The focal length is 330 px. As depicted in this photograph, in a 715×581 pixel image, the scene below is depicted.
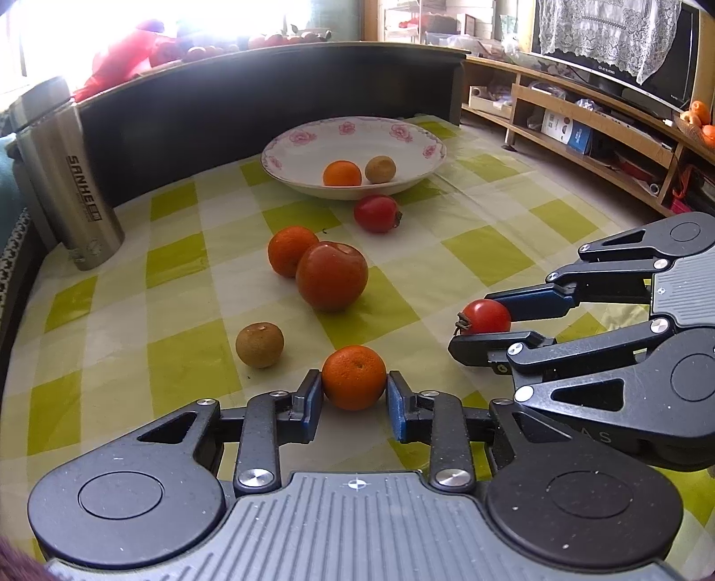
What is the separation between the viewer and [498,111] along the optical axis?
1216mm

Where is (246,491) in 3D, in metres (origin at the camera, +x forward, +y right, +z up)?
(0.058, -0.022, -0.039)

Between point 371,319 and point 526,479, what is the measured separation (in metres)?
0.152

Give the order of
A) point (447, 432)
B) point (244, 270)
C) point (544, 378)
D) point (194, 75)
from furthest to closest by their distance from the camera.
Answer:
point (194, 75) > point (244, 270) > point (544, 378) > point (447, 432)

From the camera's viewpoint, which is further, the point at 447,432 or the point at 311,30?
the point at 311,30

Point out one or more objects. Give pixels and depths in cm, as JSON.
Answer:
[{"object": "checked desk", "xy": [483, 244], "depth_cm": 25.0}, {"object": "dimpled round mandarin", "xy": [354, 376], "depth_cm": 13.9}]

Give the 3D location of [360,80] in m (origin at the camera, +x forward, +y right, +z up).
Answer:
(0.368, 0.005, 0.289)

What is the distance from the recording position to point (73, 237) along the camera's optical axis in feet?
0.719

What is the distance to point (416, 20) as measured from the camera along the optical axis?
1.518m

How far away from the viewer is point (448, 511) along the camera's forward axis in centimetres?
5.0

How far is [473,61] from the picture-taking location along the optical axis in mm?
1217

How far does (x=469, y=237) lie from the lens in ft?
0.838

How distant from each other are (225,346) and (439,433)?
0.483ft

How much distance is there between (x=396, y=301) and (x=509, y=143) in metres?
1.393

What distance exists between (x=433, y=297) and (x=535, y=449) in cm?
15.4

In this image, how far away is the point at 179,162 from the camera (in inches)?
13.01

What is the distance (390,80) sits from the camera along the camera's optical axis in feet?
1.270

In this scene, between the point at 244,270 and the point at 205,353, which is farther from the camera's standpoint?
the point at 244,270
